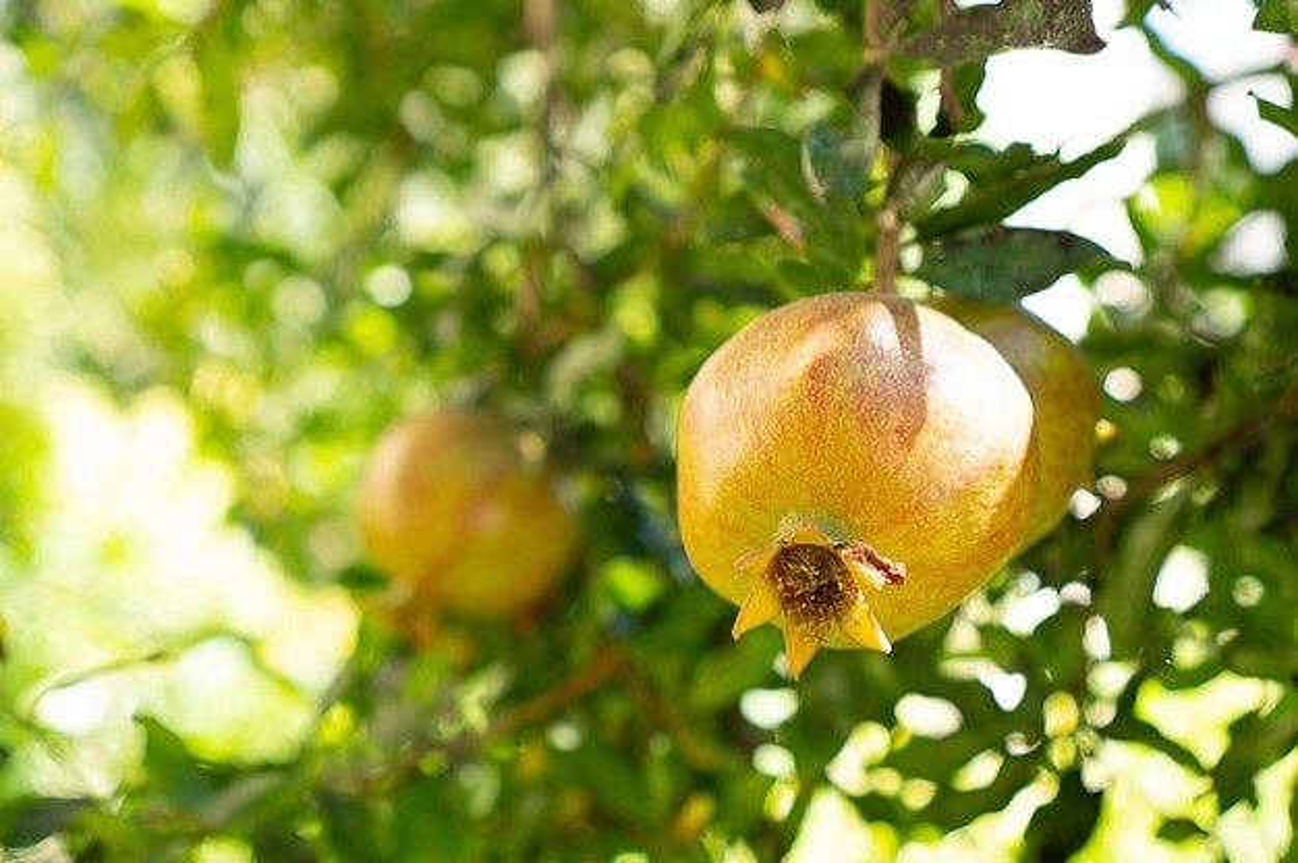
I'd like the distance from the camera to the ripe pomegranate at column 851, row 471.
50.9 centimetres

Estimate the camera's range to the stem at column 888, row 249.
58.6 centimetres

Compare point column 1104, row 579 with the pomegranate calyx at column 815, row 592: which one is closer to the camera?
the pomegranate calyx at column 815, row 592

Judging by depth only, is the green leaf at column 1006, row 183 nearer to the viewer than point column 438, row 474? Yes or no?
yes

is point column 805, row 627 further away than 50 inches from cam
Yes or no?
no

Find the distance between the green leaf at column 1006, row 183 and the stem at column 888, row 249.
3.5 centimetres

